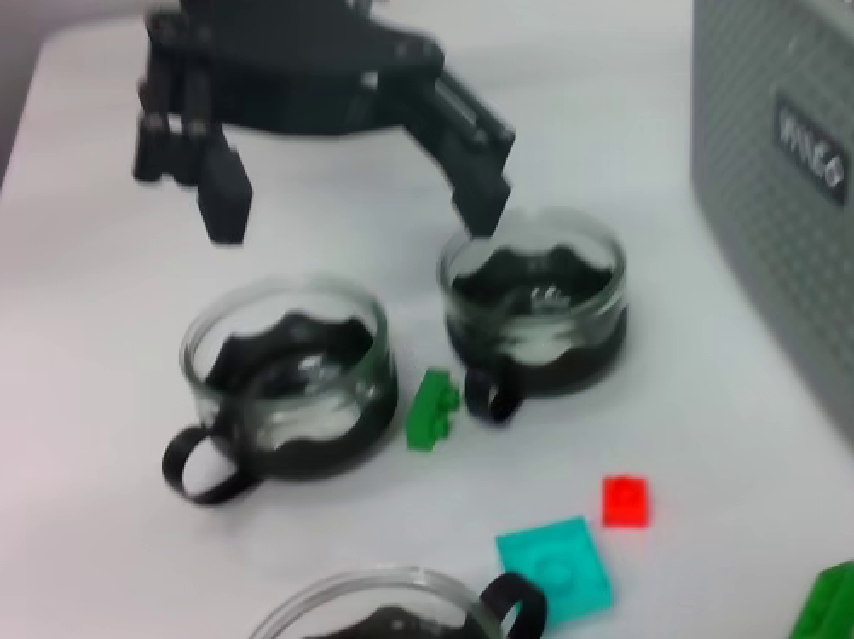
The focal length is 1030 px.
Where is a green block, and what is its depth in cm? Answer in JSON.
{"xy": [836, 604], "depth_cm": 31.9}
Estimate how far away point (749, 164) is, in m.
0.43
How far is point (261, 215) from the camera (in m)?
0.55
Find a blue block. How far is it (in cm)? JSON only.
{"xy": [556, 556], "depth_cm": 34.5}
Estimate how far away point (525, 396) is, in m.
0.41
